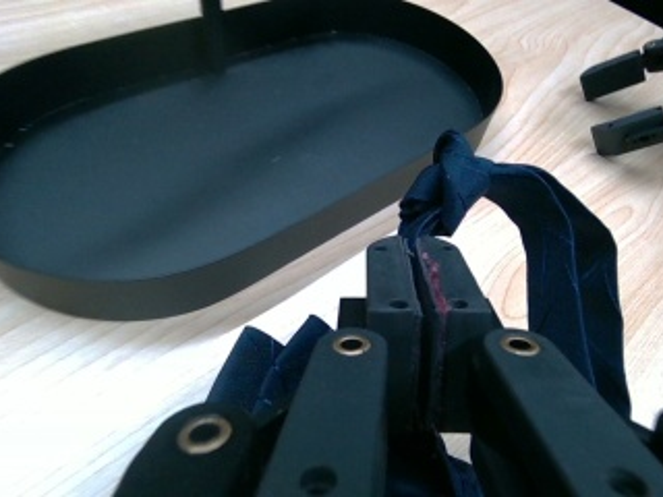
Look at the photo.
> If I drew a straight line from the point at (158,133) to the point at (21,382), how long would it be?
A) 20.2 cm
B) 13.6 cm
B)
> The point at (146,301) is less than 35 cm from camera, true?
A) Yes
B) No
A)
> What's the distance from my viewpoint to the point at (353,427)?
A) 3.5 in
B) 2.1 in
B)
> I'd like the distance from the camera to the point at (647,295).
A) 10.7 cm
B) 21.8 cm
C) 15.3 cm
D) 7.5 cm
B)
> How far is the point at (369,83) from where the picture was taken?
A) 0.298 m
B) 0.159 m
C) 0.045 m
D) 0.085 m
A)
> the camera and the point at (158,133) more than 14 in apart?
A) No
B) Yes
A)
